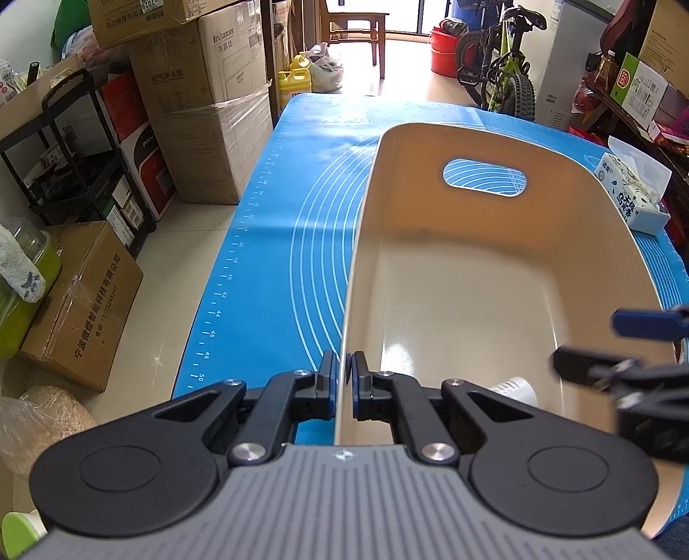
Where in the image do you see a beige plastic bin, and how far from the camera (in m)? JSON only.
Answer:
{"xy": [486, 241], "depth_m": 0.303}

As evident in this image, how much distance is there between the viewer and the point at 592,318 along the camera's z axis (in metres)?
0.207

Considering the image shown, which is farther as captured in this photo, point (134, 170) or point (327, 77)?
point (327, 77)

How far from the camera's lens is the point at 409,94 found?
1543 mm

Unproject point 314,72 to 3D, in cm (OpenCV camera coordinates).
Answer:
(-16.4, -107.9, 140.6)

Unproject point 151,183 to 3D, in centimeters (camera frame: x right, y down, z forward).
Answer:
(-63.3, -31.9, 87.4)

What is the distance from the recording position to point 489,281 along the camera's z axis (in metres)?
0.283

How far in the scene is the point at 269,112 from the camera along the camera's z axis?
1.050 m

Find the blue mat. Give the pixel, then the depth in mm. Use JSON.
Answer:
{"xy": [275, 241], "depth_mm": 310}

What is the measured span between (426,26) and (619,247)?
314.1 cm

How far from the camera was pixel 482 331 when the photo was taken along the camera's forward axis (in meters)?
0.256

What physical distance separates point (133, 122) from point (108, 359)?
66.7 cm

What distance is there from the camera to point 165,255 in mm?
884

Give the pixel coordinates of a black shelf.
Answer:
(77, 142)

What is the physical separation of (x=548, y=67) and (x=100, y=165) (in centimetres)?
172.1

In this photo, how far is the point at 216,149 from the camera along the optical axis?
819 millimetres

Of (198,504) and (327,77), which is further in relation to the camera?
(327,77)

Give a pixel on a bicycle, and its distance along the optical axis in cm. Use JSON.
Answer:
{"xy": [504, 64], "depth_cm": 75.7}

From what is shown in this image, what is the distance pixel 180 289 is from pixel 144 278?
0.496ft

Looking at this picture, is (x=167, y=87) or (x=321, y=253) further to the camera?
(x=167, y=87)

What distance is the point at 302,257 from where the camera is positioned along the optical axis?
0.297 meters
